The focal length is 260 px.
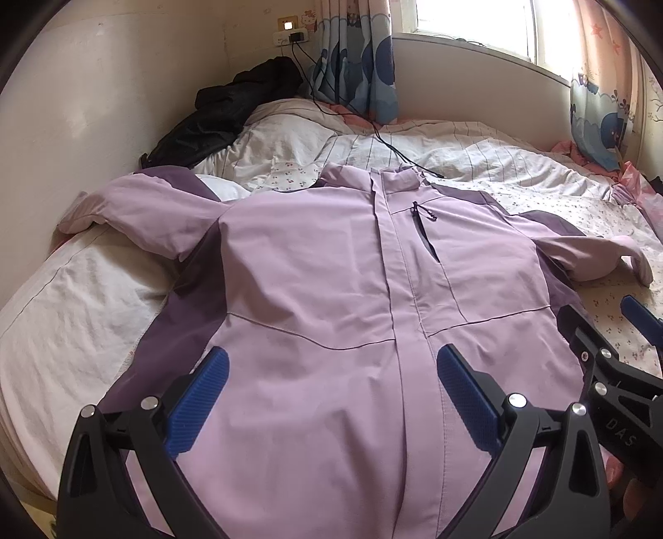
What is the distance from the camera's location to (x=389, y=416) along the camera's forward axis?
0.136 metres

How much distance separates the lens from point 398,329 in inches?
8.87

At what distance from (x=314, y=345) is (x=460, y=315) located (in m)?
0.140

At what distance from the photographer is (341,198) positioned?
1.342ft

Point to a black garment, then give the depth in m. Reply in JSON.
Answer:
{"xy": [224, 116], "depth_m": 0.547}

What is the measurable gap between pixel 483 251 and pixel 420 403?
0.759ft

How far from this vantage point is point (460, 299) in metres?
0.237

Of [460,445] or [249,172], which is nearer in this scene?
[460,445]

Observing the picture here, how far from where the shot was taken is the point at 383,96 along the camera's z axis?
74.1 centimetres

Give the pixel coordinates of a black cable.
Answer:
[383,142]

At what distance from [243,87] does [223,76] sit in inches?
15.68

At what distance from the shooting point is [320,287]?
0.904 ft

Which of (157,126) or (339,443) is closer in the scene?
(339,443)

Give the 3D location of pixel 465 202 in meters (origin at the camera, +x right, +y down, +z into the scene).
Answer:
(0.239, -0.133, 0.401)

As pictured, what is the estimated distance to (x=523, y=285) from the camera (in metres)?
0.233

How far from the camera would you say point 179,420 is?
0.062m

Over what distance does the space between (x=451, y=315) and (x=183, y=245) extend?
299mm

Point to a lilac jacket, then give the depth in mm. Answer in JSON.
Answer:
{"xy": [332, 290], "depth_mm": 276}

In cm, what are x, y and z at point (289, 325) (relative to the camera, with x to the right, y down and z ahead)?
(-4.0, 4.6, 23.7)

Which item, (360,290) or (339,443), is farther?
(360,290)
